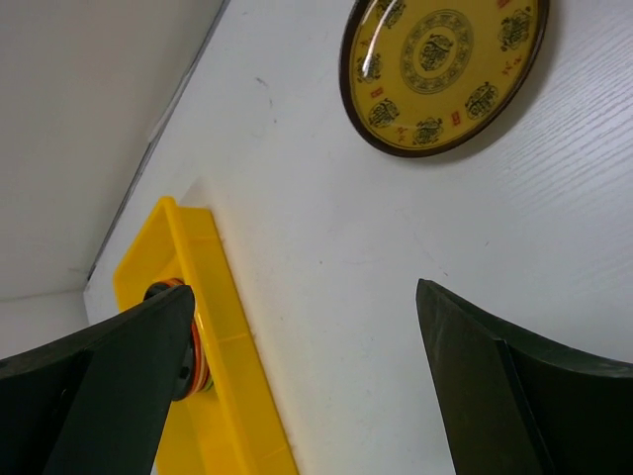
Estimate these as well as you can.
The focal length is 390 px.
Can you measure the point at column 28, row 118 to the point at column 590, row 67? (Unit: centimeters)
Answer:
It comes to 63.2 cm.
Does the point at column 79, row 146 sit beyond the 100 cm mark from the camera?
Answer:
no
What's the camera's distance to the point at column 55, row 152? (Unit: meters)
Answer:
About 0.596 m.
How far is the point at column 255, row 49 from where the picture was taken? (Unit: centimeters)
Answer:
The point at column 255, row 49 sits about 41.1 cm away.
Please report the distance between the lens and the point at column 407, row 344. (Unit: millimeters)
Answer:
It's 295 mm away.
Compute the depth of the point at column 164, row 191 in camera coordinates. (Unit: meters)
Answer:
Estimated at 0.597 m.
